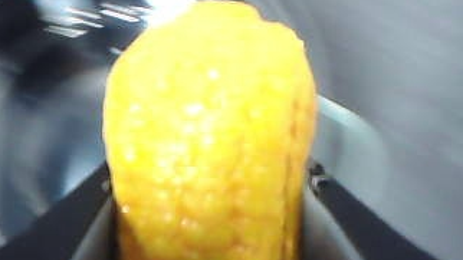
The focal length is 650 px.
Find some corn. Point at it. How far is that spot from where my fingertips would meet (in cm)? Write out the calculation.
Where the fingertips would meet: at (209, 174), depth ≈ 13.4 cm
Corn: at (209, 112), depth ≈ 10.1 cm
Forward = object depth - fingertip depth = 10.1 - 13.4 = -3.3 cm
Right of the fingertips ≈ 0.0 cm
Down from the fingertips ≈ -1.6 cm
Distance = √(forward² + right² + down²) = √((-3.3)² + 0.0² + (-1.6)²) = 3.7 cm
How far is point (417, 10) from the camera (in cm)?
52.3
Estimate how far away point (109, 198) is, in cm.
11.0
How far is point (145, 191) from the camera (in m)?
0.101
